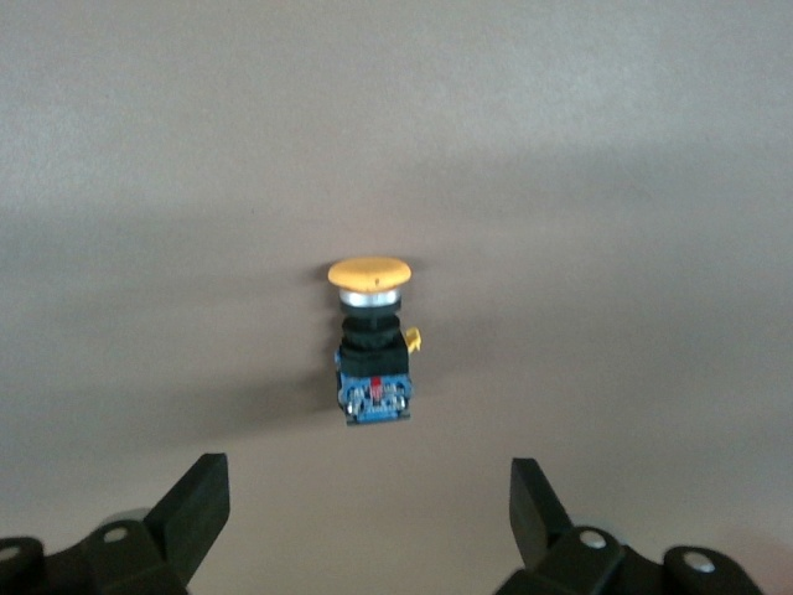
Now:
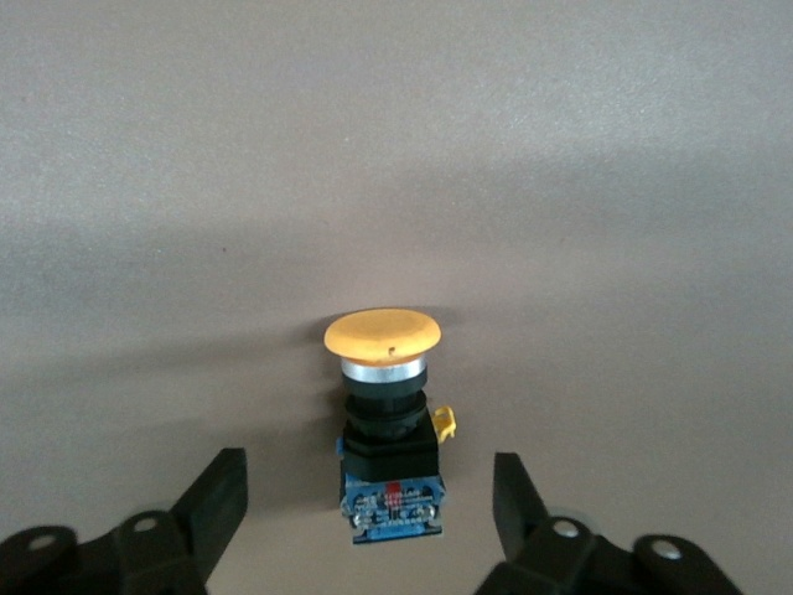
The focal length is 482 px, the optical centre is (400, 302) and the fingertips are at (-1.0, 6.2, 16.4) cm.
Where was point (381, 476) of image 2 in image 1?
[367, 374]
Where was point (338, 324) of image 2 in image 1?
[337, 265]
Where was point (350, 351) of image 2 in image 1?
[346, 282]
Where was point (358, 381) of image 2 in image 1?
[351, 305]
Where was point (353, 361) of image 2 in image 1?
[348, 289]
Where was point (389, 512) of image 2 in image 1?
[373, 401]
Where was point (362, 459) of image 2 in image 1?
[354, 362]
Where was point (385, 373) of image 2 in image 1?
[372, 299]
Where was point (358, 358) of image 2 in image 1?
[352, 287]
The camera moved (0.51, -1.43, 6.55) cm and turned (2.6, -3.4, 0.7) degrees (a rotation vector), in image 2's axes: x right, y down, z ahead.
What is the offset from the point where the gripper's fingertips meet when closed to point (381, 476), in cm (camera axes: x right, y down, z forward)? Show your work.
In image 1: (367, 374)
Lens distortion: small
Corrected for the turn = (367, 374) rotated by (-2.6, 3.4, -0.7) degrees = (397, 397)
Disparity in y = 397 - 476 = -79 px
Pixels from centre = 397 - 302 = 95 px
Depth = (focal length * move down - pixels from centre * move ahead) / disparity = (482 * (-1.43) - 95 * 6.55) / (-79) = (-689.26 - 622.25) / (-79) = -1311.51 / (-79) = 16.6 cm
Right of the camera = (x - centre x) * depth / focal length = (381 - 400) * 16.6 / 482 = -0.7 cm
Down from the camera = (y - centre y) * depth / focal length = (476 - 302) * 16.6 / 482 = 6.0 cm
From the fingertips = (right, down, depth) - fingertips = (-0.7, 6.0, 16.6) - (-1.0, 6.2, 16.4) = (0.3, -0.2, 0.2) cm
Between the fingers? yes
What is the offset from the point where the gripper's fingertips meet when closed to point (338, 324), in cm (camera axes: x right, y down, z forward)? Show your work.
In image 1: (337, 265)
Lens distortion: small
Corrected for the turn = (337, 265) rotated by (-2.6, 3.4, -0.7) degrees = (366, 288)
Disparity in y = 288 - 324 = -36 px
Pixels from centre = 288 - 302 = -14 px
Depth = (focal length * move down - pixels from centre * move ahead) / disparity = (482 * (-1.43) - (-14) * 6.55) / (-36) = (-689.26 - (-91.7)) / (-36) = -597.56 / (-36) = 16.6 cm
Right of the camera = (x - centre x) * depth / focal length = (338 - 400) * 16.6 / 482 = -2.1 cm
Down from the camera = (y - centre y) * depth / focal length = (324 - 302) * 16.6 / 482 = 0.8 cm
From the fingertips = (right, down, depth) - fingertips = (-2.1, 0.8, 16.6) - (-1.0, 6.2, 16.4) = (-1.1, -5.4, 0.2) cm
Between the fingers? no
